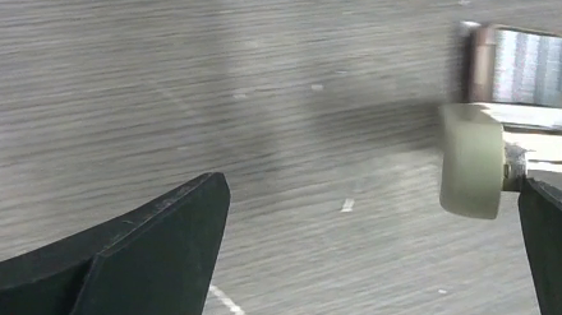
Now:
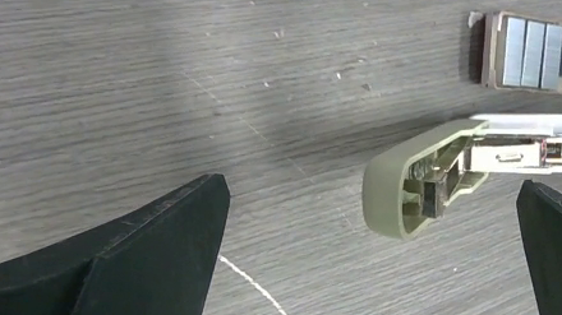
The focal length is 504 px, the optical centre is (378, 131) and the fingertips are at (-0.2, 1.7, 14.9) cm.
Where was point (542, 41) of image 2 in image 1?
[539, 54]
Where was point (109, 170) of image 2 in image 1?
[76, 179]
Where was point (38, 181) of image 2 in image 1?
[4, 190]
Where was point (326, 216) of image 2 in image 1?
[302, 232]
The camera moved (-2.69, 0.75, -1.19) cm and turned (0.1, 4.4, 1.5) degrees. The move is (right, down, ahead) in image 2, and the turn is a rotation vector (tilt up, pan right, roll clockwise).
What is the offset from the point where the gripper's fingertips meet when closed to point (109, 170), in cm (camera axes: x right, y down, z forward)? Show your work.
Match in image 1: (76, 179)
Lens distortion: small
With the camera's turn undone = (76, 179) rotated by (-0.1, -4.4, -1.5) degrees = (22, 191)
Disparity in x = 22 - 109 = -87 px
Pixels from centre = 22 - 378 = -356 px
Depth = (focal length · move right - pixels from centre · move ahead) / disparity = (504 · (-2.69) - (-356) · (-1.19)) / (-87) = (-1355.76 - 423.64) / (-87) = -1779.4 / (-87) = 20.5 cm
Right of the camera ≈ -11.1 cm
Down from the camera ≈ 1.6 cm
Offset = (right, down, depth) - fingertips = (-11.1, 1.6, 20.5) - (-0.2, 1.7, 14.9) = (-10.9, -0.1, 5.6) cm
Between the fingers? no
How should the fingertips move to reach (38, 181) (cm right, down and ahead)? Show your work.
Match in image 1: (4, 190)
Lens distortion: small
With the camera's turn undone = (4, 190) rotated by (-0.1, -4.4, -1.5) degrees = (-58, 206)
Disparity in x = -58 - 38 = -96 px
Pixels from centre = -58 - 378 = -436 px
Depth = (focal length · move right - pixels from centre · move ahead) / disparity = (504 · (-2.69) - (-436) · (-1.19)) / (-96) = (-1355.76 - 518.84) / (-96) = -1874.6 / (-96) = 19.5 cm
Right of the camera ≈ -13.3 cm
Down from the camera ≈ 2.0 cm
Offset = (right, down, depth) - fingertips = (-13.3, 2.0, 19.5) - (-0.2, 1.7, 14.9) = (-13.1, 0.3, 4.6) cm
Between the fingers? no
